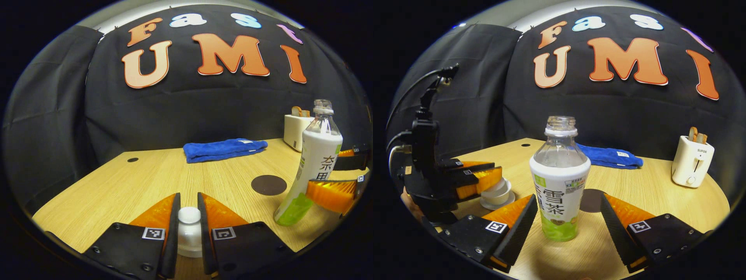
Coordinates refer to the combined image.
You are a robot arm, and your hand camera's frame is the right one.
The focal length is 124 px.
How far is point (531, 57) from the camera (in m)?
0.641
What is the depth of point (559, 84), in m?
0.579
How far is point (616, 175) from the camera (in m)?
0.370
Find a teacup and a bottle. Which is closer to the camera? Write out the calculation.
Teacup: pixel (497, 193), depth ≈ 18.5 cm
Bottle: pixel (559, 182), depth ≈ 9.4 cm
Comparison: 9.4 < 18.5
Answer: bottle
